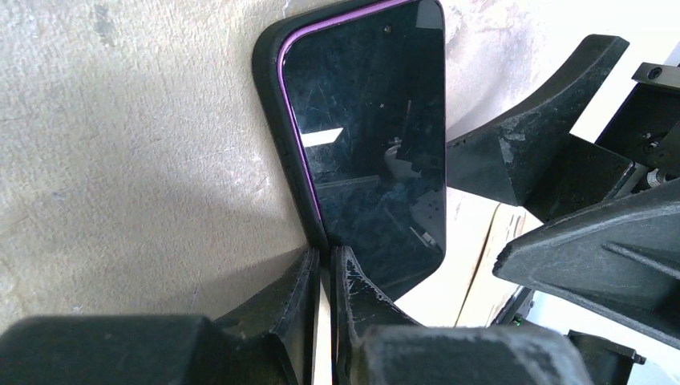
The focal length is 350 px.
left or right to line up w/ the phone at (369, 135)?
To center on the phone at (369, 135), the arm must translate right.
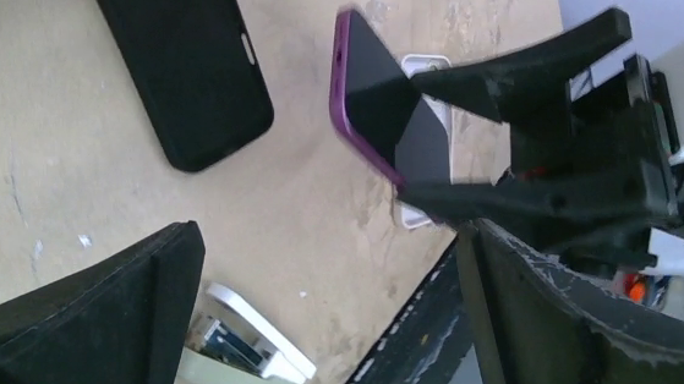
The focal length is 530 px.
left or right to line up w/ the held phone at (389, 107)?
To center on the held phone at (389, 107), the arm must translate right.
